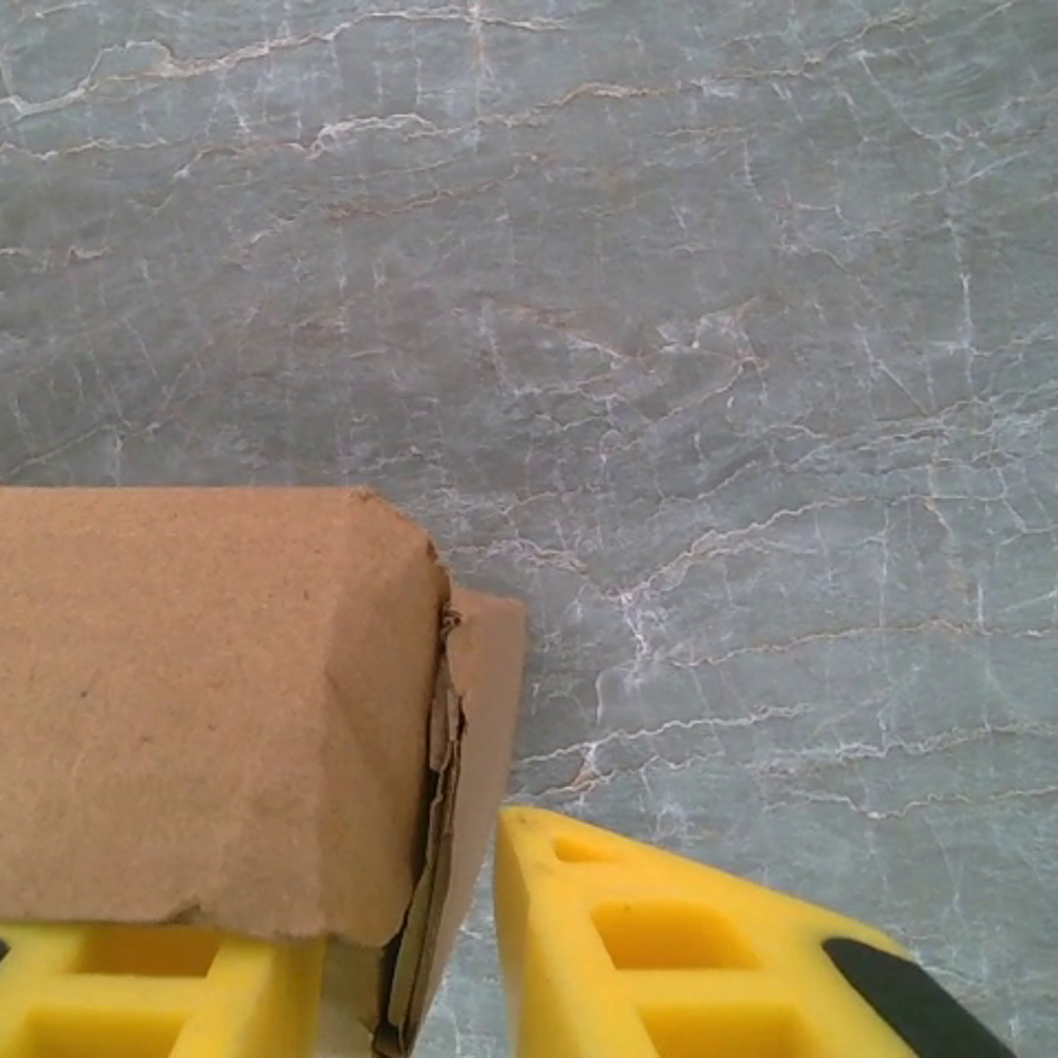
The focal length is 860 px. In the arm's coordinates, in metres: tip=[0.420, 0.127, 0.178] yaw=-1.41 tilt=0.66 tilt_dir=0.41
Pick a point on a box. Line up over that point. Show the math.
Box: pixel (219, 706)
Spot straight below the gripper: (411, 845)
Error right in the picture ≈ -0.012 m
Error up in the picture ≈ 0.015 m
Picture right, in the arm's axes = (cos(yaw), sin(yaw)) = (cos(-1.41), sin(-1.41)) = (0.160, -0.987)
Picture up, in the arm's axes = (-sin(yaw), cos(yaw)) = (0.987, 0.160)
Move = error right × picture right + error up × picture up = -0.012 × (0.160, -0.987) + 0.015 × (0.987, 0.160) = (0.013, 0.014) m
Target = tip + move = (0.420, 0.127) + (0.013, 0.014) = (0.433, 0.141) m
Length of the move = √(0.013² + 0.014²) = 0.019 m
Lined up before moving (within 0.02 m)? 0.019 < 0.02, so yes
